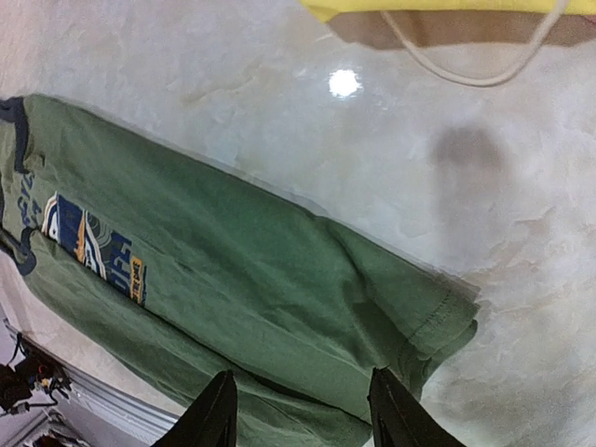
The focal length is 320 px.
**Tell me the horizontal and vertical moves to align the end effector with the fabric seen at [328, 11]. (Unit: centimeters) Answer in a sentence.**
Move 1.1 centimetres to the right and 12.0 centimetres up to align with the fabric seen at [328, 11].

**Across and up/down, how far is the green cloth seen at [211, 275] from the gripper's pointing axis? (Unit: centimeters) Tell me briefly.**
Move 6.2 centimetres to the left and 3.8 centimetres down.

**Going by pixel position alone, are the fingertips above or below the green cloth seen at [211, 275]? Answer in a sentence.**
In the photo, the fingertips are below the green cloth seen at [211, 275].

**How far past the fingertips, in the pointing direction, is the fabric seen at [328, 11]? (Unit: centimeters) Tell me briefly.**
Still 7.7 centimetres.

